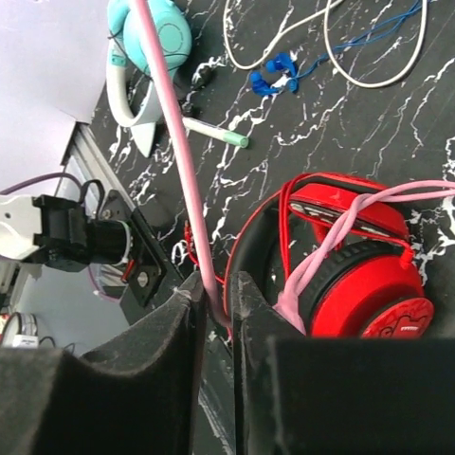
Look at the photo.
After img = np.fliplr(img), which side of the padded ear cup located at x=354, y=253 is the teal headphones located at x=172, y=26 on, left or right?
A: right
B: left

A

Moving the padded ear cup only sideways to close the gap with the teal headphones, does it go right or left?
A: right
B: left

B

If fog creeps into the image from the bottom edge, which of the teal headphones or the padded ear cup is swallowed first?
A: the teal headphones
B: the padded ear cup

B

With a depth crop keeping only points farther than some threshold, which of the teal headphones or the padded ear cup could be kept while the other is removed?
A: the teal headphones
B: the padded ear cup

A

